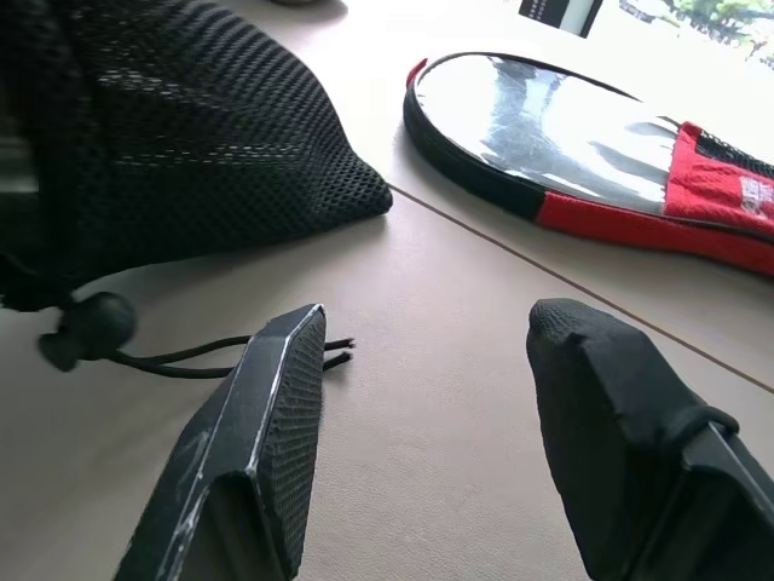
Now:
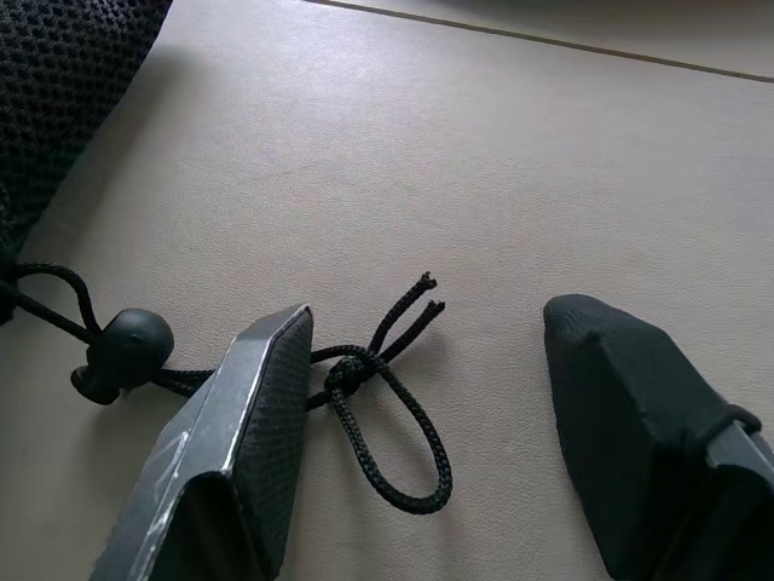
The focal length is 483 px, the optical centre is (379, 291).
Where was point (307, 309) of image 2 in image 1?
on the gripper
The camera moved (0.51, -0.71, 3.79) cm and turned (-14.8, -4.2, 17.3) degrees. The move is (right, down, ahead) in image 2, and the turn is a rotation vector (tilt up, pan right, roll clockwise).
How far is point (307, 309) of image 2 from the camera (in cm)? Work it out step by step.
Match in image 1: it moves with the camera, so can't triangulate
Depth by eye ~ 9.2 cm
